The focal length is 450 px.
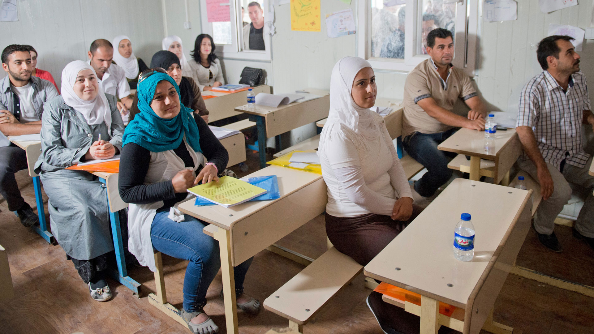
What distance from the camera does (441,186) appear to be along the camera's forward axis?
11.7ft

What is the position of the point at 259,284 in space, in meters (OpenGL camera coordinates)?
(-0.20, -0.64, -2.46)

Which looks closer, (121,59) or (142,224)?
(142,224)

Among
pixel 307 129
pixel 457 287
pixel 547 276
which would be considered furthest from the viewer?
pixel 307 129

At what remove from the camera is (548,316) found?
213cm

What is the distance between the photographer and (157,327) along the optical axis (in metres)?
2.15

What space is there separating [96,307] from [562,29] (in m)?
3.15

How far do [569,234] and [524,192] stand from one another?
1.41 metres

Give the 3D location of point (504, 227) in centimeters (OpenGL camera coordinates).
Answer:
(74, -22, -160)

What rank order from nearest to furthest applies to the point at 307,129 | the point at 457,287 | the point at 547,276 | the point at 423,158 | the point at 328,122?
1. the point at 457,287
2. the point at 328,122
3. the point at 547,276
4. the point at 423,158
5. the point at 307,129

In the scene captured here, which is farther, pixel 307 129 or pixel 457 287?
pixel 307 129

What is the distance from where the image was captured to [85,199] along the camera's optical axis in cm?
238

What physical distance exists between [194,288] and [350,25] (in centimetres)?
263

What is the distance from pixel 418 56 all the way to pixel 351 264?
2129 mm

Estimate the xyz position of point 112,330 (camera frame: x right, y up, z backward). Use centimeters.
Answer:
(-88, -77, -214)

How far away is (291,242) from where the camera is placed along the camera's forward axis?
9.50 ft

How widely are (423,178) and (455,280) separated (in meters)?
1.91

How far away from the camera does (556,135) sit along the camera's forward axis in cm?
278

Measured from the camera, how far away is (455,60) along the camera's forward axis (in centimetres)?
326

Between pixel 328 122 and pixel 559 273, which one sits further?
pixel 559 273

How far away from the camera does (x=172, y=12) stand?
5234 mm

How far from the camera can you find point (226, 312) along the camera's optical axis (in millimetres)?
1924

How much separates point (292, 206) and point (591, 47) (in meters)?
2.19
